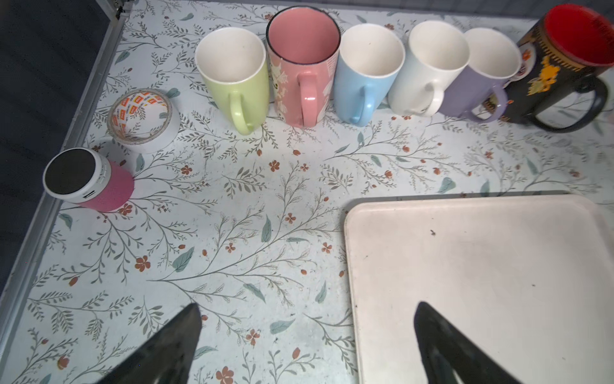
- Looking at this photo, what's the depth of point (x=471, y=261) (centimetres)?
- roughly 29.2cm
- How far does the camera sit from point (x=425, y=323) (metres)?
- roughly 0.086m
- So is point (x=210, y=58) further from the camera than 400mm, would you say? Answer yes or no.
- no
